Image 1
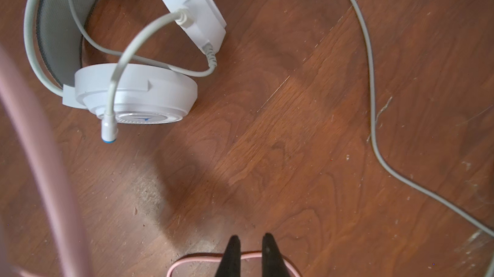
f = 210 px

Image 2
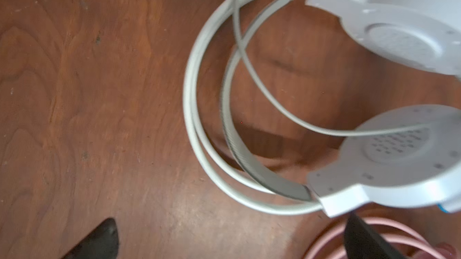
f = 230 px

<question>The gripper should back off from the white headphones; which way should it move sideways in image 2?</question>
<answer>Left</answer>
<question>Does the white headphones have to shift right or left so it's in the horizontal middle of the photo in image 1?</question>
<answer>Right</answer>
